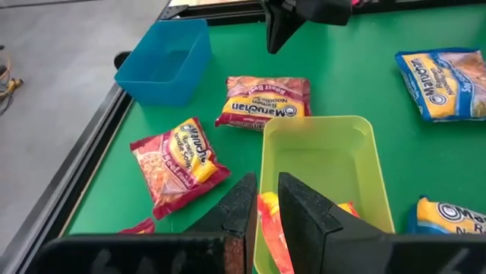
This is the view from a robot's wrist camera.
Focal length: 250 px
- State the lateral offset of the yellow bin located at [320, 148] with respect to the gripper tips.
1) left: 3.7 inches 2) right: 3.7 inches
- 2)
- State the lateral offset of the blue packet located at [443, 71] with respect to the gripper tips.
1) right: 11.1 inches 2) left: 11.1 inches
- 1)
- which way in the cam pic up or down so the jaws face the blue packet located at [443, 71]
1) up 2) down
- 1)
